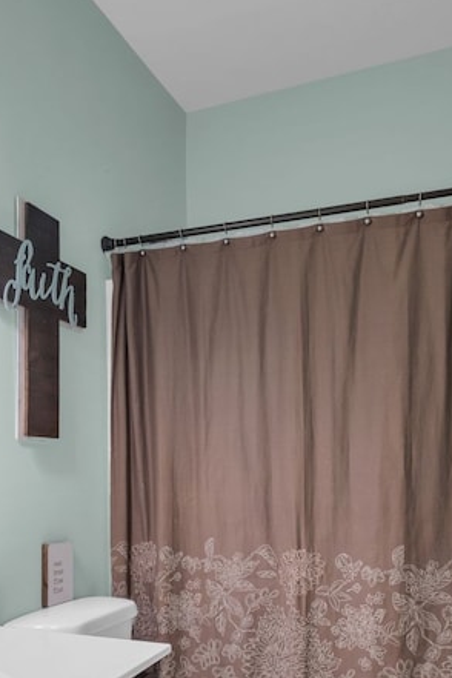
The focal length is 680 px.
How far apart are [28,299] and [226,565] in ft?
3.38

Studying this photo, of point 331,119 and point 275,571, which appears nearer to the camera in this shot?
point 275,571

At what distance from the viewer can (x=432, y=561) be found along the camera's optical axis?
76.3 inches

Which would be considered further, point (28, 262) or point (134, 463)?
point (134, 463)

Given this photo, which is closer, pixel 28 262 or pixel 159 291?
pixel 28 262

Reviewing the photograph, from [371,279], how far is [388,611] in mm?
994

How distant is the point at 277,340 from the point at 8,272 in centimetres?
86

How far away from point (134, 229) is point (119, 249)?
0.18 meters

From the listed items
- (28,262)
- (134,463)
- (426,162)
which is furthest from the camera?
(426,162)

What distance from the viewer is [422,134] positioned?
2670 millimetres

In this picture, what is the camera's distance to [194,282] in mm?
2319

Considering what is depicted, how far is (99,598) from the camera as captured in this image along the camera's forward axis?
6.26 ft

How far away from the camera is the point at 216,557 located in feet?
7.00

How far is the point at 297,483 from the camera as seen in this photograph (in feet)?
6.89

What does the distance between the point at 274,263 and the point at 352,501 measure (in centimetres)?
79

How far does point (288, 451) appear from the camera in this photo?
7.00 feet

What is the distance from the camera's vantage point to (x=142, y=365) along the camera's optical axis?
2.31m

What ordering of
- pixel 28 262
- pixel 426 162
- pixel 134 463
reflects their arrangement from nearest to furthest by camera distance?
pixel 28 262
pixel 134 463
pixel 426 162

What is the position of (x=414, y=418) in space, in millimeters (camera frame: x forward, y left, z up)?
(2053, -554, -251)

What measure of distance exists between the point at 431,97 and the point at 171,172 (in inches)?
38.7

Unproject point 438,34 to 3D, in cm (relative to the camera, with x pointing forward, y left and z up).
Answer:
(262, -72, 101)

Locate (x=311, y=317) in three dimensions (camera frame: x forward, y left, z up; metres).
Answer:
(2.19, -0.26, 0.05)

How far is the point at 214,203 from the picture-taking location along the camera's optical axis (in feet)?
9.62
